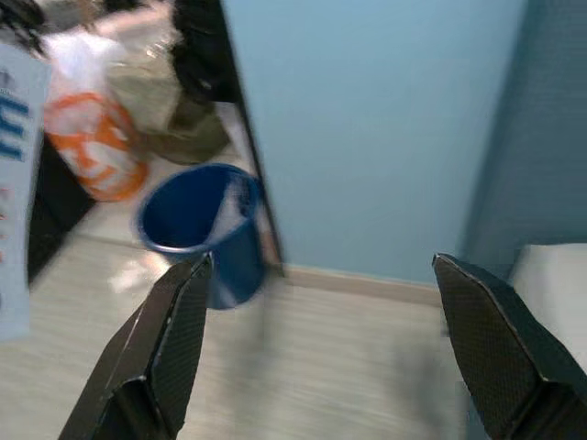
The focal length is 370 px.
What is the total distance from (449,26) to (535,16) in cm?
11.4

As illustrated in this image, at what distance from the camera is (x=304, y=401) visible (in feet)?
2.594

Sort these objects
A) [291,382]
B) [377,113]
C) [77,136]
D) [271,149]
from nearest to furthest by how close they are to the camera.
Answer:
[377,113] → [271,149] → [291,382] → [77,136]

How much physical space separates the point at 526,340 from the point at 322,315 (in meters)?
0.857

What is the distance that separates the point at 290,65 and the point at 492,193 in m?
0.342

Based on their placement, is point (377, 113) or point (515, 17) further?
point (377, 113)

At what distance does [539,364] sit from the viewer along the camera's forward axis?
6.8cm

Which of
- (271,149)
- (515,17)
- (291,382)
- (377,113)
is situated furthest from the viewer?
(291,382)

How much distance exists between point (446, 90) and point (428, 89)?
23 mm

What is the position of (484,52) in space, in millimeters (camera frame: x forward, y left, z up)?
(465, -236, 205)

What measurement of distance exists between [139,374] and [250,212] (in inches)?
29.13

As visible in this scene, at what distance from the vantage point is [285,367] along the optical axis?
835 millimetres

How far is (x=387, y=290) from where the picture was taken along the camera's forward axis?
88.5 cm

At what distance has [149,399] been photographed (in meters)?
0.069

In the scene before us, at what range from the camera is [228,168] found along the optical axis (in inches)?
35.64

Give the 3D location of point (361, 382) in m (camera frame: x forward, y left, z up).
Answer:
(0.800, -0.144, -0.347)

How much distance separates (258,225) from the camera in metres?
0.855

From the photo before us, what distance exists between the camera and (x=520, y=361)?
72mm

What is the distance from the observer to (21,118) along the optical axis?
25.1 centimetres

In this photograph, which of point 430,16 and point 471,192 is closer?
point 430,16

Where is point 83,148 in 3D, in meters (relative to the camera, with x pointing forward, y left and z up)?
(1.147, 0.637, 0.215)

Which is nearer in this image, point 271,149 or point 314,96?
point 314,96

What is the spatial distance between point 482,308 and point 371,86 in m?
0.517
